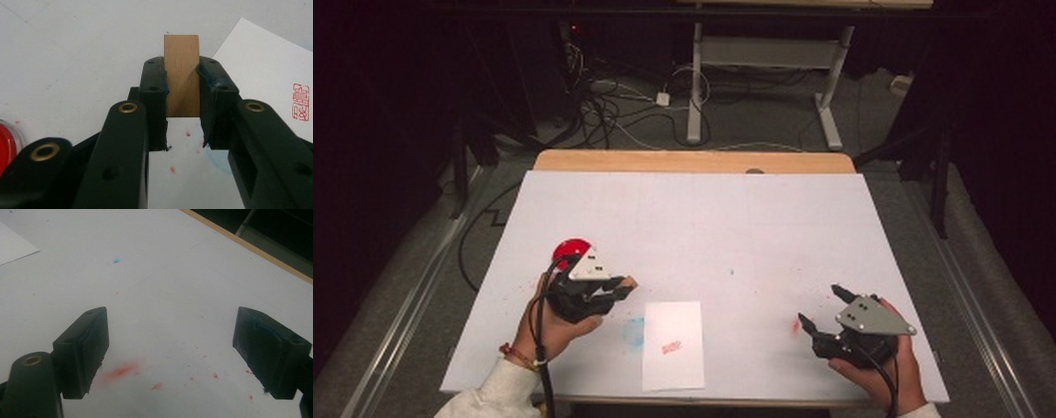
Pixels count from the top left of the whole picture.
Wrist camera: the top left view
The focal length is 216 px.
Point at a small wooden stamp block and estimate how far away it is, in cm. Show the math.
Position in the image: (181, 76)
Edges: (181, 35), (181, 117)
Apparent span = 117 - 35 = 82 px
Actual span ≈ 4.0 cm
Distance from the camera = focal length * actual span / apparent span = 216 * 4.0 / 82 = 10.5 cm
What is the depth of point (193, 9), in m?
0.22
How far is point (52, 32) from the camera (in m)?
0.22
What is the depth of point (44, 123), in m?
0.18
